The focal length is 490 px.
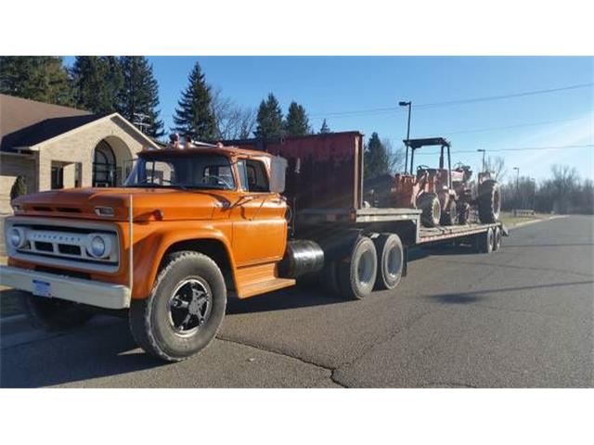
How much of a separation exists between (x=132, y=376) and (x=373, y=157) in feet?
214

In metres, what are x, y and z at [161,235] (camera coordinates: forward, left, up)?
(4.70, 1.31, -0.12)

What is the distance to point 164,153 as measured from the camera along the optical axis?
6332 millimetres

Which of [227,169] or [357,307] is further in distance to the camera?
[357,307]

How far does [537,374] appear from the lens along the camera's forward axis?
4.76 metres

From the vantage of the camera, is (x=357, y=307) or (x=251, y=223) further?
(x=357, y=307)

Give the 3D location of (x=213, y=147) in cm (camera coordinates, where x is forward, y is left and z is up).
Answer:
(628, 107, 97)

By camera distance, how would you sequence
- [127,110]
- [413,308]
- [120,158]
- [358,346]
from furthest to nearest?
[127,110]
[120,158]
[413,308]
[358,346]

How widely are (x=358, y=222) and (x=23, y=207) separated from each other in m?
4.95

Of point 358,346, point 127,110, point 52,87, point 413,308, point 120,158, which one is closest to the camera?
point 358,346

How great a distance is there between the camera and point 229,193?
582cm

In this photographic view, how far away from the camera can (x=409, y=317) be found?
698 centimetres

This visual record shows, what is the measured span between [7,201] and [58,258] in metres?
20.3

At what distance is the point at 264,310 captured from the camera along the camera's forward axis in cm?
717

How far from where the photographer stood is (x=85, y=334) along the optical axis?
18.9ft

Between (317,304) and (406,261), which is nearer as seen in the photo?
(317,304)

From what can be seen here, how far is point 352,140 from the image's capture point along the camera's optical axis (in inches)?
323

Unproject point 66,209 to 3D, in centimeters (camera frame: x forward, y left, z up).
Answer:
(481, 228, 12)

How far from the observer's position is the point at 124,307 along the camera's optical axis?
4258mm

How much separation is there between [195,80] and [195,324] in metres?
54.5

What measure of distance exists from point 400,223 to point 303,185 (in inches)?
98.4

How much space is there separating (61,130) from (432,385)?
78.8ft

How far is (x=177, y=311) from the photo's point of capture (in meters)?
4.98
